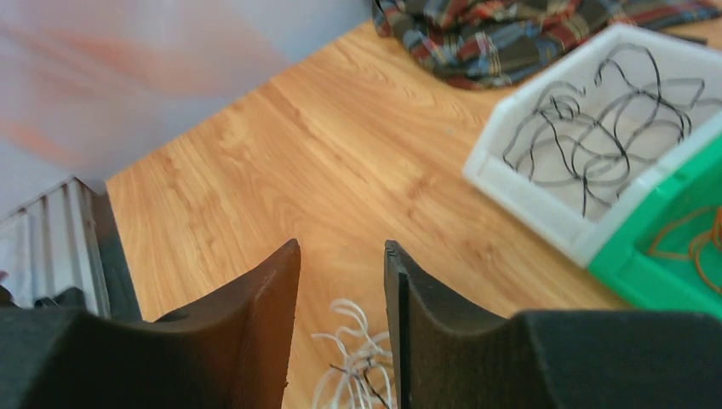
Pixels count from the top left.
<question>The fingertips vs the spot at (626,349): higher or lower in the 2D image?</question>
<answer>higher</answer>
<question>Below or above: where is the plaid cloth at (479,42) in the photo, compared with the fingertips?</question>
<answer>above</answer>
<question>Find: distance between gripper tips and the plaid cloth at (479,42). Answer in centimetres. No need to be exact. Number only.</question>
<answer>39</answer>
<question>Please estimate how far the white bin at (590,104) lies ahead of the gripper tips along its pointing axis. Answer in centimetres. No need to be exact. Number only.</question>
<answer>20</answer>
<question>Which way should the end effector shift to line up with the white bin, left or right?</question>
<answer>right</answer>
